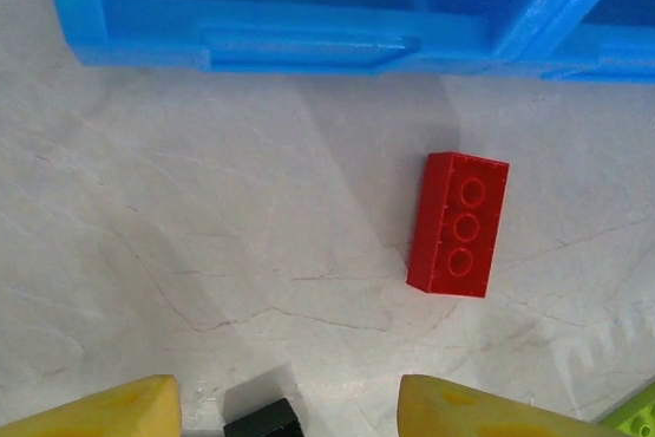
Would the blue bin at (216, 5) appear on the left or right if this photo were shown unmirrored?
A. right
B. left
B
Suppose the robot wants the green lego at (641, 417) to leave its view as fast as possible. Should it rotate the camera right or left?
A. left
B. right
A
